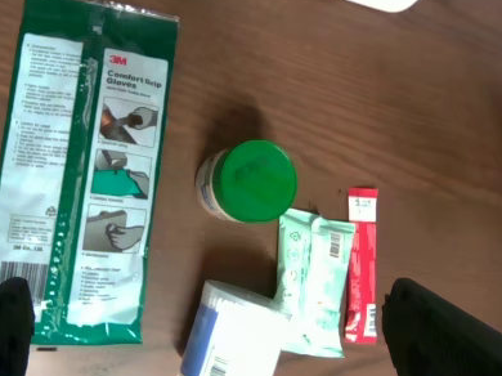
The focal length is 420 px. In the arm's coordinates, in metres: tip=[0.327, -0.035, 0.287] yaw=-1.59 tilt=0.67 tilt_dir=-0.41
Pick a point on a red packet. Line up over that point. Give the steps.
Red packet: at (361, 330)
Going straight down, the gripper lands at: (112, 237)
Offset right in the image ≈ 0.249 m
Offset up in the image ≈ -0.094 m
Image right, in the arm's axes = (cos(yaw), sin(yaw)) = (cos(-1.59), sin(-1.59)) = (-0.019, -1.000)
Image up, in the arm's axes = (-sin(yaw), cos(yaw)) = (1.000, -0.019)
Move = offset right * image right + offset up * image up = 0.249 * (-0.019, -1.000) + (-0.094) * (1.000, -0.019) = (-0.099, -0.247) m
Goal = tip + move = (0.327, -0.035) + (-0.099, -0.247) = (0.228, -0.282) m
Length of the move = sqrt((-0.099)^2 + (-0.247)^2) = 0.266 m
Lined up to begin with (within 0.02 m)? 0.266 >= 0.02, so no
